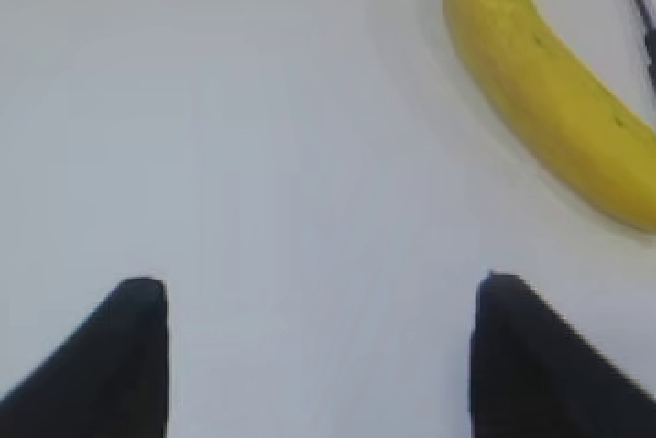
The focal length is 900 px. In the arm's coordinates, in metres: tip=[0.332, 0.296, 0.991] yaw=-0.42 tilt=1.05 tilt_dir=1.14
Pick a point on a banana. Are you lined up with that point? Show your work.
Banana: at (548, 68)
Going straight down, the gripper lands: below the image
Error right in the image ~ 0.105 m
Error up in the image ~ 0.204 m
Image right, in the arm's axes = (cos(yaw), sin(yaw)) = (cos(-0.42), sin(-0.42)) = (0.913, -0.408)
Image up, in the arm's axes = (-sin(yaw), cos(yaw)) = (0.408, 0.913)
Move = error right * image right + error up * image up = 0.105 * (0.913, -0.408) + 0.204 * (0.408, 0.913) = (0.179, 0.143) m
Target = tip + move = (0.332, 0.296) + (0.179, 0.143) = (0.511, 0.439) m
Length of the move = sqrt(0.179**2 + 0.143**2) = 0.229 m
Lined up (within 0.02 m)? 0.229 >= 0.02, so no
